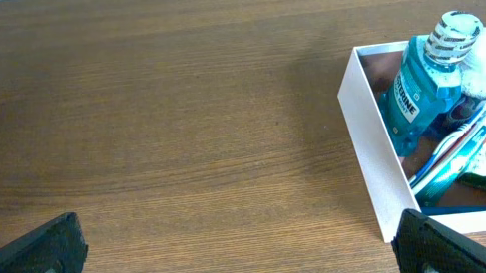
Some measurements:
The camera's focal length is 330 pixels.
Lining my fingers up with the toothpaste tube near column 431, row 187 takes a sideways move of 20 cm to the right.
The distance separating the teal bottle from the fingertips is 26 cm.
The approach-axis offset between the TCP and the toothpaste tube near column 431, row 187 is 20 cm.
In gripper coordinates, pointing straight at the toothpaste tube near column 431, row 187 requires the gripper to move down.
